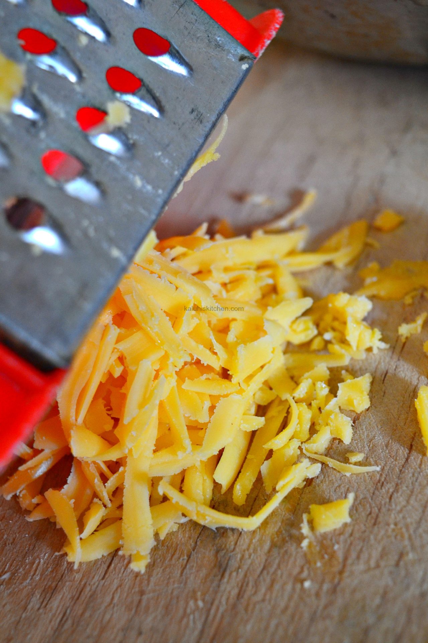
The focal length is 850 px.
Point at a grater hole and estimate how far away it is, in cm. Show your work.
Position in the image: (34, 225)
Edge pixels: (9, 200), (62, 253)
Size in the image = sqrt((62 - 9)^2 + (253 - 200)^2) = 75 px
True size: about 1.4 cm
Distance from the camera = focal length * true size / size in the image = 850 * 1.4 / 75 = 15.9 cm
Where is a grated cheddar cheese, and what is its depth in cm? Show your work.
Position in the image: (328, 515)
Edge pixels: (301, 529), (353, 502)
Size in the image = sqrt((353 - 301)^2 + (529 - 502)^2) = 59 px
True size: about 1.2 cm
Distance from the camera = focal length * true size / size in the image = 850 * 1.2 / 59 = 17.3 cm
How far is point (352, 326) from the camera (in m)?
0.21
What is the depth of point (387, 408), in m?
0.20
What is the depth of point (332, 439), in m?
0.19
